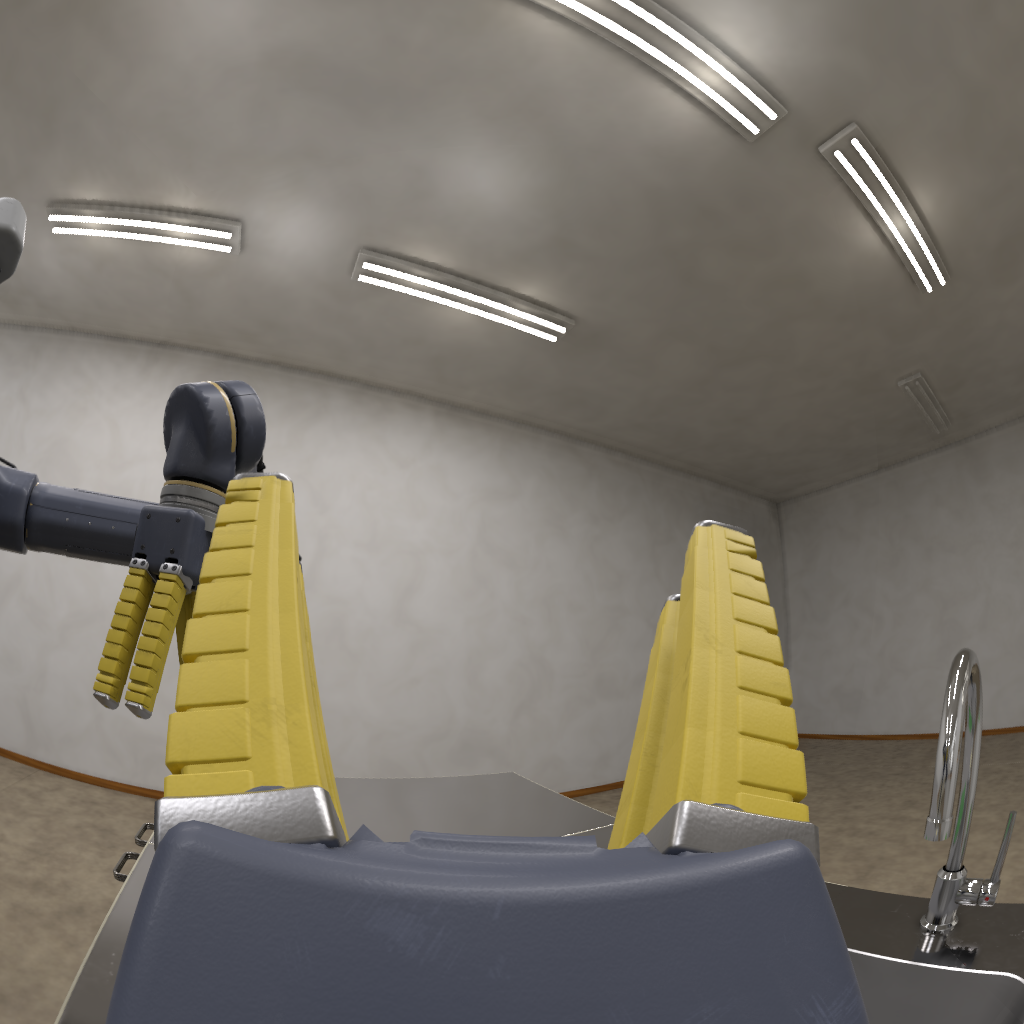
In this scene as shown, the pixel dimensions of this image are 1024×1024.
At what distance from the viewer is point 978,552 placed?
2944 mm

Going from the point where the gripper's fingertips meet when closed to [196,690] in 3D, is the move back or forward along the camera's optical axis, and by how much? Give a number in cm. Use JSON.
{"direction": "back", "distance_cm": 8.8}

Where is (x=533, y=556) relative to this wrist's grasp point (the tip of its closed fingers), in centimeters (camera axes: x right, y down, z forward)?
(17.0, 32.5, 339.3)

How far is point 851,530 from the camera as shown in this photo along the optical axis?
440.0 cm

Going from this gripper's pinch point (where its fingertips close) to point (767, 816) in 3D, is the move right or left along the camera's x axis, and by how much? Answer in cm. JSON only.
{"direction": "right", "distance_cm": 4.4}

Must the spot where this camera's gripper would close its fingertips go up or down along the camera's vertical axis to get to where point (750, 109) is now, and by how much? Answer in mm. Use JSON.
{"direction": "up", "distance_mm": 1500}

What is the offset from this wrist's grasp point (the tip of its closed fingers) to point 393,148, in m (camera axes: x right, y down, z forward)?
(-0.473, -1.483, 1.301)

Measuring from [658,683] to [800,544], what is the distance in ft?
19.87

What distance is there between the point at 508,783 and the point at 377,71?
2.39 meters

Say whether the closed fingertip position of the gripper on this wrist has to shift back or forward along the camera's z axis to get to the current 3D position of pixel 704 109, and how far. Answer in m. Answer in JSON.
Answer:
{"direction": "forward", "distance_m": 1.038}

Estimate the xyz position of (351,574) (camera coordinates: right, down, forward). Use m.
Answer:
(-1.034, 0.403, 2.872)

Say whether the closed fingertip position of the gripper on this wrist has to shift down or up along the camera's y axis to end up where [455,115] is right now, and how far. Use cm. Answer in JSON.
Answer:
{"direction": "up", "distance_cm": 151.6}

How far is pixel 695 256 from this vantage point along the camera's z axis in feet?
6.42

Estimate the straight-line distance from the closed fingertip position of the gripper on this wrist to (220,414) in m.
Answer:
0.30

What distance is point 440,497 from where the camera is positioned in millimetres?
3302

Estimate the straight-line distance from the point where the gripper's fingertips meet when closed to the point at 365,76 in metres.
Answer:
1.93

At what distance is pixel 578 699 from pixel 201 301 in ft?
12.60

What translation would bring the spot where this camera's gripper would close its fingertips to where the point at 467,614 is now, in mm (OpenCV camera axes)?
(-302, 697, 3030)

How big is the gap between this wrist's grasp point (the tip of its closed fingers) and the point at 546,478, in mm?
3654

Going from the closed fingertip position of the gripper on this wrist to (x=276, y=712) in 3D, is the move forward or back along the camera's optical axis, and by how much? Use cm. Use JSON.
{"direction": "back", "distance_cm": 8.6}
